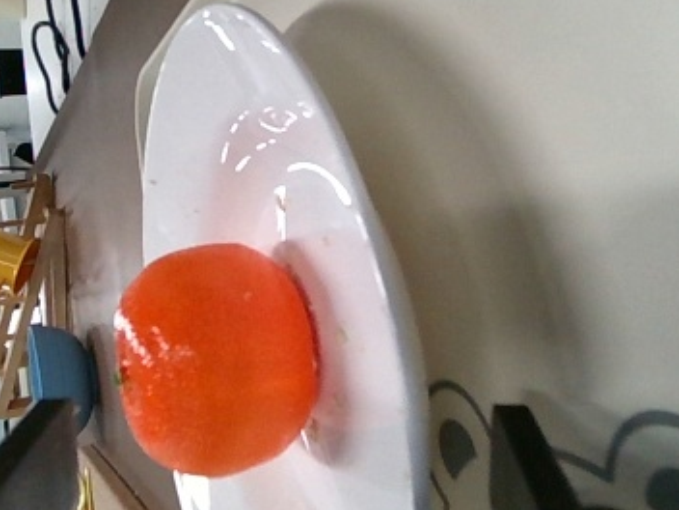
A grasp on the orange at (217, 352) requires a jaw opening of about 2.3 inches.
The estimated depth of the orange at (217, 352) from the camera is 8.3 inches.
